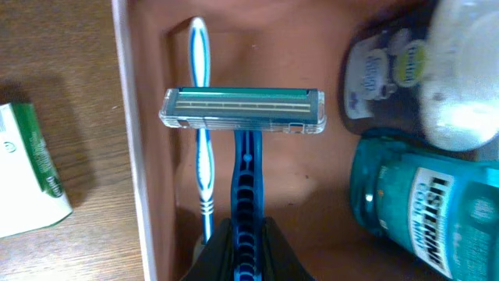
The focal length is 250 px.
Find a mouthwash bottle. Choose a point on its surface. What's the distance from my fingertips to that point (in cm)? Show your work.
Where the fingertips would meet: at (247, 230), depth ≈ 9.5 cm
Mouthwash bottle: at (425, 193), depth ≈ 14.4 cm
Ahead = object depth - fingertip depth = 14.4 - 9.5 = 4.9 cm
Right of the fingertips ≈ 10.2 cm
Down from the fingertips ≈ -0.3 cm
Total distance = √(ahead² + right² + down²) = √(4.9² + 10.2² + (-0.3)²) = 11.3 cm
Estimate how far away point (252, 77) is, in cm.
20.4
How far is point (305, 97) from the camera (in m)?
0.072
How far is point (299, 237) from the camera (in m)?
0.226
